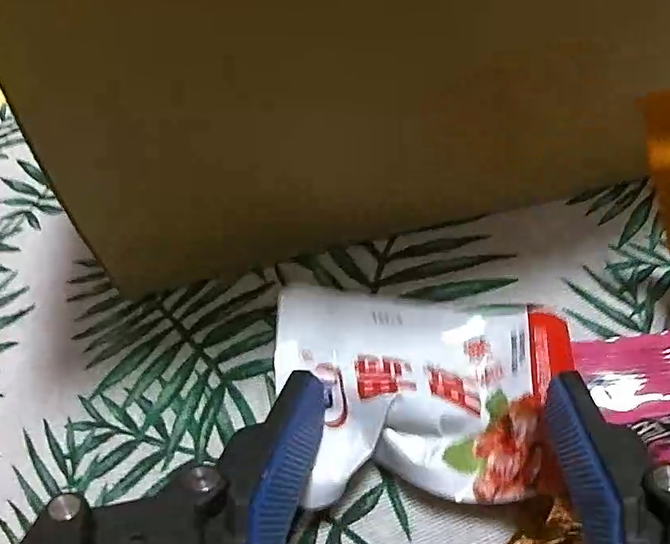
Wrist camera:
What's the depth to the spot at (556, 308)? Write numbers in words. sixteen centimetres
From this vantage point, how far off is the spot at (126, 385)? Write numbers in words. fifteen centimetres
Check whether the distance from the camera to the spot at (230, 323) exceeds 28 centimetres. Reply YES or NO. NO
